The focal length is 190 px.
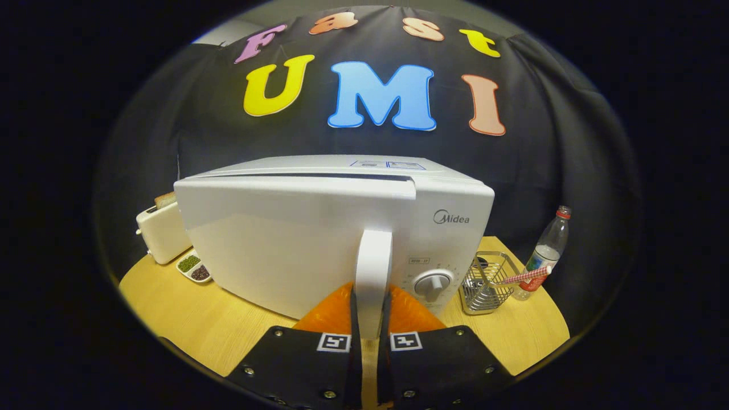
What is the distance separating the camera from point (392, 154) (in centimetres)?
55.6

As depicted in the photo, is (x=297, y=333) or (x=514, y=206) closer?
(x=297, y=333)

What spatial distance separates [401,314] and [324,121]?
23.93 inches

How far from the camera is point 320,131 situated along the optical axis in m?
0.531

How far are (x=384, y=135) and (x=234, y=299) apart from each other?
615mm

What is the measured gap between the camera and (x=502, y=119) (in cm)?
45.7

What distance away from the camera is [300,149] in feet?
1.812

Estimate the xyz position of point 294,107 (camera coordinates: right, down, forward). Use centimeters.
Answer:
(-25.1, -40.2, 49.7)

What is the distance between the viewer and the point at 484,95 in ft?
1.421

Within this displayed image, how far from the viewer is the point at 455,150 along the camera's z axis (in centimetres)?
53.4

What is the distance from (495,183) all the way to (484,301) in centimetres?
48.6

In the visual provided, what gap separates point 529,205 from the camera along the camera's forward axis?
0.508 m

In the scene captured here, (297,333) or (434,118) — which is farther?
(434,118)

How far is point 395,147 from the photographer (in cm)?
54.8

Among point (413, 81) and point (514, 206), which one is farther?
point (514, 206)

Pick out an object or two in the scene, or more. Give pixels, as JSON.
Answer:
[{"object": "wooden table", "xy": [188, 319]}, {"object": "clear bottle", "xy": [549, 247]}, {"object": "white microwave", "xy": [444, 205]}, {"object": "red-checked handle", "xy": [527, 277]}, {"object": "round dial", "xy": [433, 283]}, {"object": "cream toaster", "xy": [163, 230]}]

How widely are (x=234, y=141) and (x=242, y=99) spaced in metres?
0.208

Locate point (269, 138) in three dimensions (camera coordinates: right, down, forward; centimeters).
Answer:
(-34.6, -29.3, 53.3)
